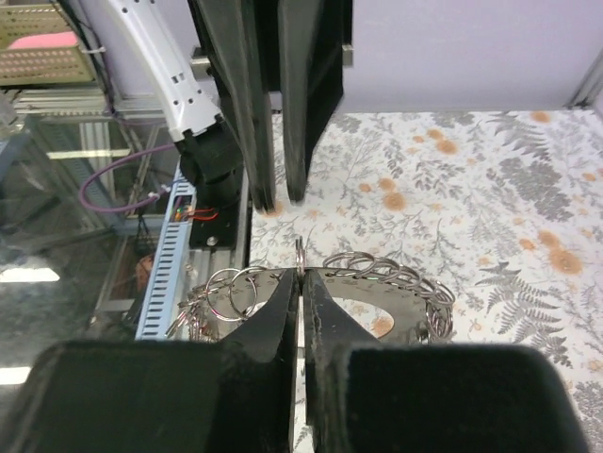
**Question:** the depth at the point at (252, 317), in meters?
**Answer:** Approximately 0.095 m.

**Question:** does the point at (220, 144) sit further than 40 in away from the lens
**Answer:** No.

